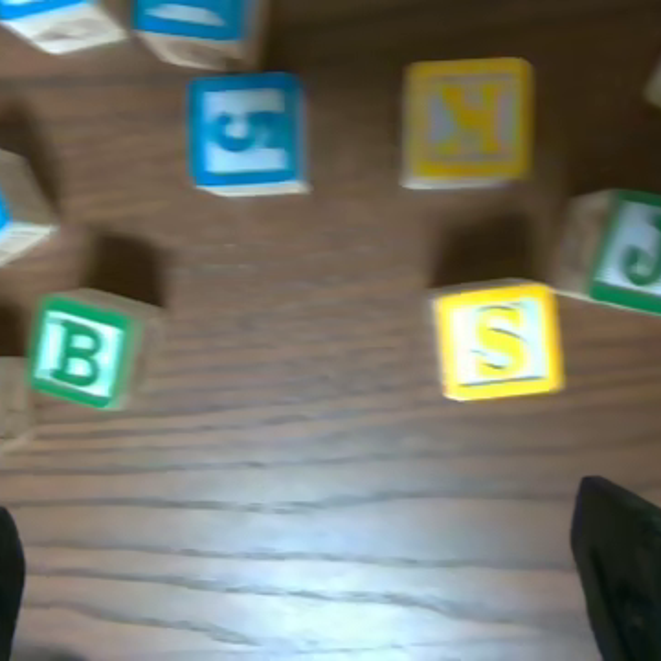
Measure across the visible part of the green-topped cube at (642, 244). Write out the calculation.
Real span ≈ 2.9 cm
Endpoints: (630, 307), (653, 196)
Apparent span = √((653 - 630)² + (307 - 196)²) = 113 px
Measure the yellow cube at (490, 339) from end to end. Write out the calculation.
Real span ≈ 3.2 cm
Endpoints: (438, 346), (557, 332)
Apparent span = √((557 - 438)² + (346 - 332)²) = 120 px
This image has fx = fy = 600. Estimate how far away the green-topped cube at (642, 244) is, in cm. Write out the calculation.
Distance from the camera = focal length · real span / apparent span = 600 · 2.9 / 113 = 15.4 cm
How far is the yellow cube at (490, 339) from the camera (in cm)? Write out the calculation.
Distance from the camera = focal length · real span / apparent span = 600 · 3.2 / 120 = 16.0 cm
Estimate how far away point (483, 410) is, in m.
0.20
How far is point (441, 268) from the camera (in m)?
0.19
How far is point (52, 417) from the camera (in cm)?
21.7
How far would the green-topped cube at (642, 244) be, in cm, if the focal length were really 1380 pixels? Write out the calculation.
Distance from the camera = focal length · real span / apparent span = 1380 · 2.9 / 113 = 35.4 cm
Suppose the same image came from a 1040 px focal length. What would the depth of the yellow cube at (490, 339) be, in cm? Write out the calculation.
Distance from the camera = focal length · real span / apparent span = 1040 · 3.2 / 120 = 27.7 cm
